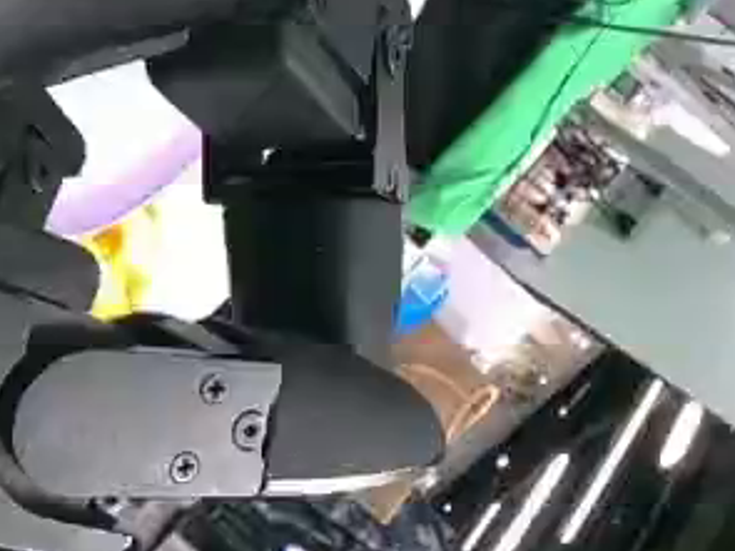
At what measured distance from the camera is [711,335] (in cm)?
148.7

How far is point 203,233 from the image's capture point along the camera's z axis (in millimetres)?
661

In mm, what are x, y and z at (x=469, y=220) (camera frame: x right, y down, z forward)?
(112, -62, 1121)

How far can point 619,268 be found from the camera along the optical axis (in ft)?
4.997

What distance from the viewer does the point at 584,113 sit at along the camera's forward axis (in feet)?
5.237

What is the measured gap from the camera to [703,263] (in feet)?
5.082

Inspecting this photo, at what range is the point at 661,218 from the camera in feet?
5.180

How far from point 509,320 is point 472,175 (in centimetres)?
493.2

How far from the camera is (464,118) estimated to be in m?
1.029

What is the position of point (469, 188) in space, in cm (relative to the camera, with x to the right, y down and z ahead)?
(10.6, -9.3, 106.4)

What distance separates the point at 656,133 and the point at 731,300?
29.4 cm

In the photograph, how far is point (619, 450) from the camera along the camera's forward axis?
508.8 cm

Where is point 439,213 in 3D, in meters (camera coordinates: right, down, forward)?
(0.077, -0.069, 1.096)

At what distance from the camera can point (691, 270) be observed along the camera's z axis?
1.540 metres
